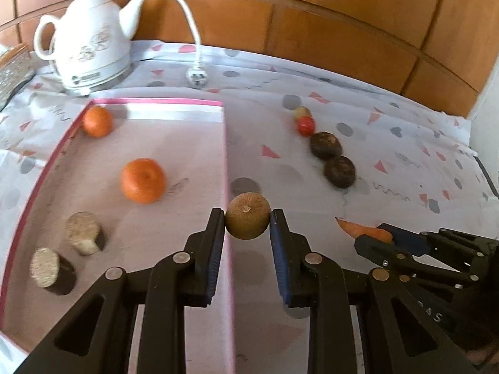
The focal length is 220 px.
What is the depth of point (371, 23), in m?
0.373
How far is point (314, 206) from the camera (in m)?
0.222
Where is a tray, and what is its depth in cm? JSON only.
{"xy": [181, 134], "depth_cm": 25.9}
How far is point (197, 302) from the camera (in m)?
0.065
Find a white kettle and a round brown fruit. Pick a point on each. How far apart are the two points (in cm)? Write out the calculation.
White kettle: pixel (94, 33), depth: about 25.1 cm
Round brown fruit: pixel (248, 211), depth: about 11.6 cm
Offset in the image plane: about 32.0 cm
Depth offset = 25.1 - 11.6 = 13.5 cm
Distance = sqrt(offset in the image plane^2 + depth offset^2) = sqrt(32.0^2 + 13.5^2) = 34.7 cm
